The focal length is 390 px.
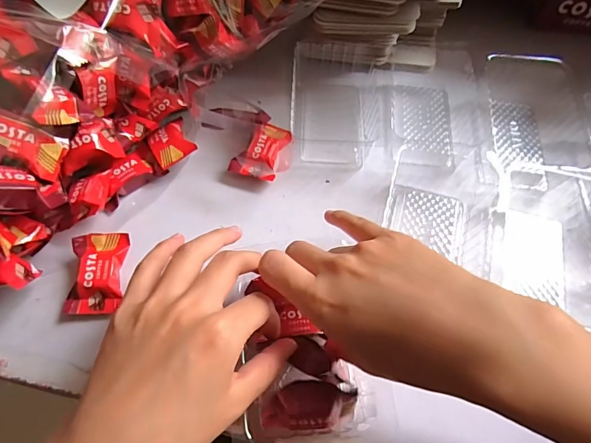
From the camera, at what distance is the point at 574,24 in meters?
0.409

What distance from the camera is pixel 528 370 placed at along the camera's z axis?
15.1 centimetres

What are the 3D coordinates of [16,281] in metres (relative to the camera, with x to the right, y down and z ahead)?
(-0.178, 0.039, 0.246)

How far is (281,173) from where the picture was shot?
33.2 centimetres

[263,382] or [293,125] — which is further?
[293,125]

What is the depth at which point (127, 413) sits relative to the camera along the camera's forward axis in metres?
0.166

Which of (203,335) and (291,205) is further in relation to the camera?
(291,205)

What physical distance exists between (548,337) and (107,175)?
300 millimetres

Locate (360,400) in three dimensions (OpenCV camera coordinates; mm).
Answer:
(43, 119, 257)

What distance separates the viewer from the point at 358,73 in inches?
14.54

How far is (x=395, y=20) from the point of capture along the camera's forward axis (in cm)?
33.0

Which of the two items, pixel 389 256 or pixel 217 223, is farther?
pixel 217 223

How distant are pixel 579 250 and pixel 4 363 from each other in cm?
43.0

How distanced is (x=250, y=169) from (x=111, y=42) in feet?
0.428

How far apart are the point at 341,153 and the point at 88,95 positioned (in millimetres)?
200

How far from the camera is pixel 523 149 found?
0.334 meters

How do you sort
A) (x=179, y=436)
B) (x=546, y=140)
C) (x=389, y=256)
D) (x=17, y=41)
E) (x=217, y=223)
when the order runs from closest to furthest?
(x=179, y=436) → (x=389, y=256) → (x=17, y=41) → (x=217, y=223) → (x=546, y=140)

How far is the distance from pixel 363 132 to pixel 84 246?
24.8cm

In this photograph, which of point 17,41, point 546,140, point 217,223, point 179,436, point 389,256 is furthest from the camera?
point 546,140

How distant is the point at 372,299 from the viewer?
18.5 cm

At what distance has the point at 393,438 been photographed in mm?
247

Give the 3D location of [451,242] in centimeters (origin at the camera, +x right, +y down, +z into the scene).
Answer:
(12.0, 1.6, 29.6)

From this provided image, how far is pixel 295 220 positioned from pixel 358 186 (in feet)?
0.207
